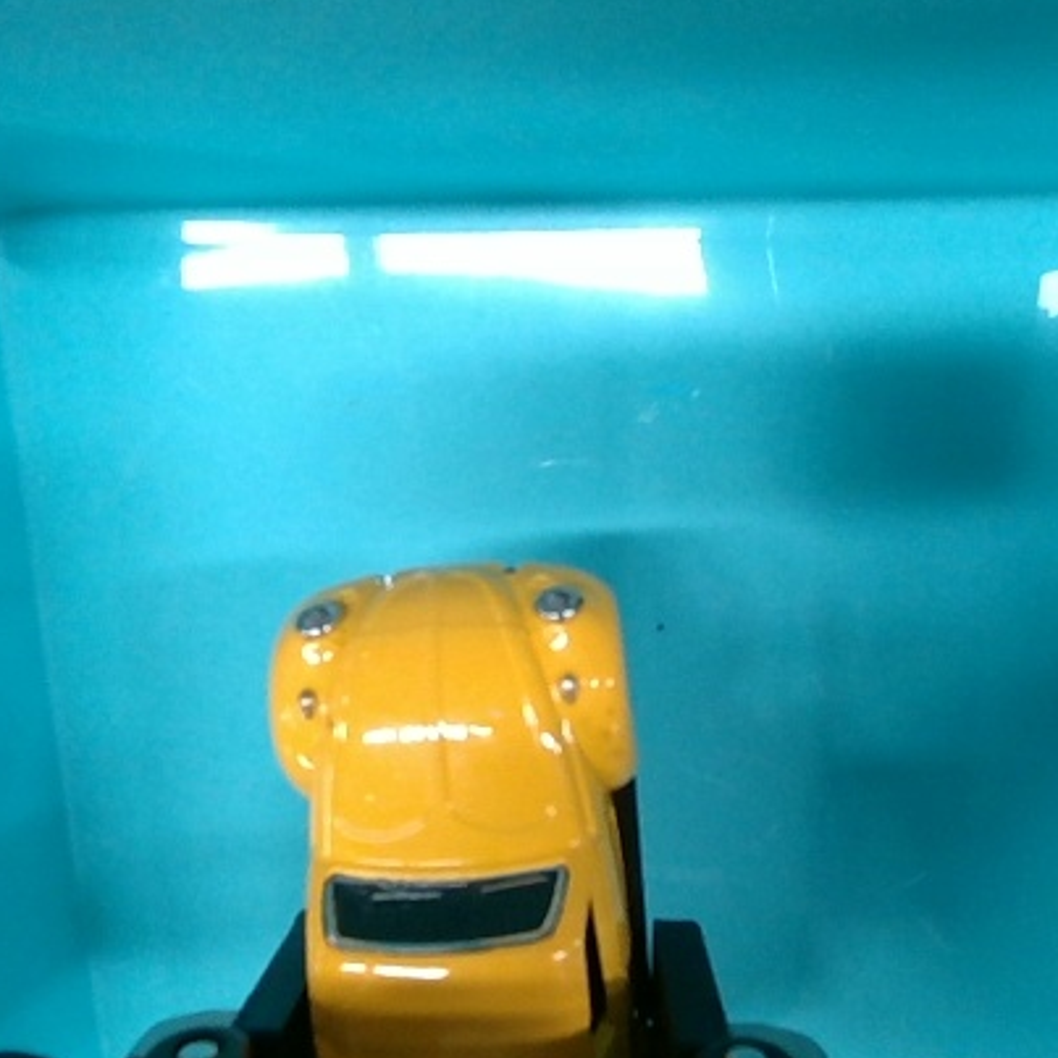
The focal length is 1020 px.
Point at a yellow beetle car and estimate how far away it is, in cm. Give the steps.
Position in the image: (444, 702)
Edges: (308, 927), (628, 886)
Apparent span = sqrt((628 - 308)^2 + (927 - 886)^2) = 323 px
Real span ≈ 4.0 cm
Distance = focal length * real span / apparent span = 1020 * 4.0 / 323 = 12.6 cm
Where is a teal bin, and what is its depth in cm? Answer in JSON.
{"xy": [930, 334], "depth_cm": 17.9}
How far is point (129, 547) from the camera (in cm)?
20.7
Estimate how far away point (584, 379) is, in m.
0.189
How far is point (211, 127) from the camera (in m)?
0.141
